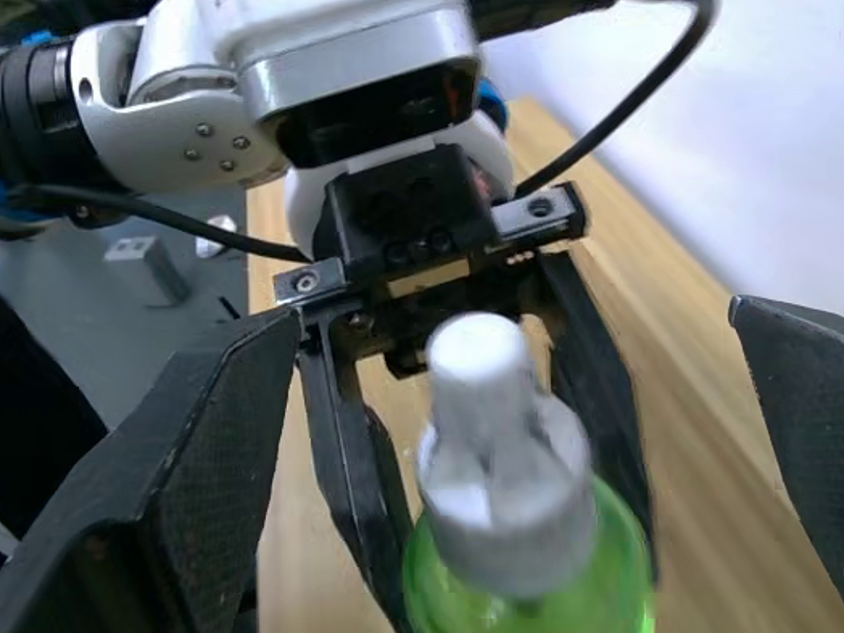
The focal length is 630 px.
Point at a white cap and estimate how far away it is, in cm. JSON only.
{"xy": [506, 490], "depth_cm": 9.1}
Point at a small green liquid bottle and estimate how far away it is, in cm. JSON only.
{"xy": [527, 554], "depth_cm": 9.1}
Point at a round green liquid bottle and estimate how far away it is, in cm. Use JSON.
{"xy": [603, 608], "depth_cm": 10.2}
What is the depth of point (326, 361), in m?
0.14
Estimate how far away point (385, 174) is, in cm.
15.2
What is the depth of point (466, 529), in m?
0.09
